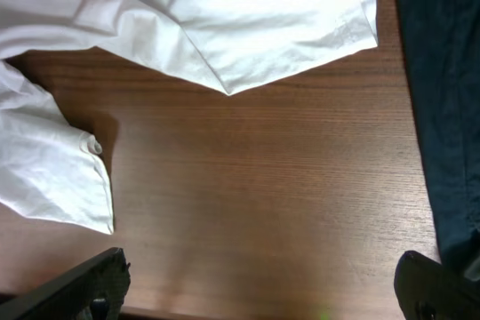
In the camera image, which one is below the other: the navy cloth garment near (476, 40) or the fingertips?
the fingertips

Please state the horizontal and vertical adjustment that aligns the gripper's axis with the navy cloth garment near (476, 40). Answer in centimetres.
right by 14.7; up by 6.4

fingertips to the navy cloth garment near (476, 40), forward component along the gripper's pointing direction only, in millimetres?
142

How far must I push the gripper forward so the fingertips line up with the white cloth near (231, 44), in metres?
0.177

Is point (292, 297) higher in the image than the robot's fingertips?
no

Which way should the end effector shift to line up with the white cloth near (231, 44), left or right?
left

